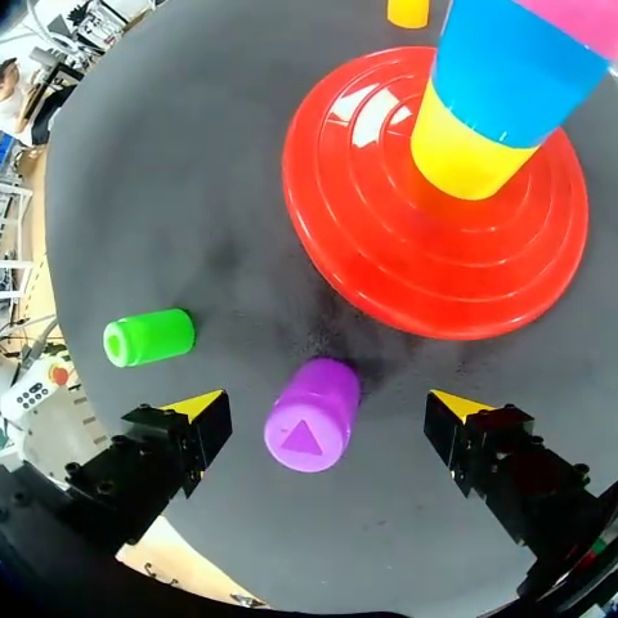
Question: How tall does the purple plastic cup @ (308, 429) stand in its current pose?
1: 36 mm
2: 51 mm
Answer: 2: 51 mm

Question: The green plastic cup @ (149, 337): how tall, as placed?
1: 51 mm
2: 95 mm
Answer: 1: 51 mm

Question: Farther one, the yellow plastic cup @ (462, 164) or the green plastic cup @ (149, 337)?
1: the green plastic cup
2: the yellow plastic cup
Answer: 1: the green plastic cup

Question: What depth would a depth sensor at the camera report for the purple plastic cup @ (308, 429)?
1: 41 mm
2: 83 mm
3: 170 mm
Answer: 2: 83 mm

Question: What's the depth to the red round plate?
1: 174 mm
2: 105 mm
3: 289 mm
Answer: 2: 105 mm

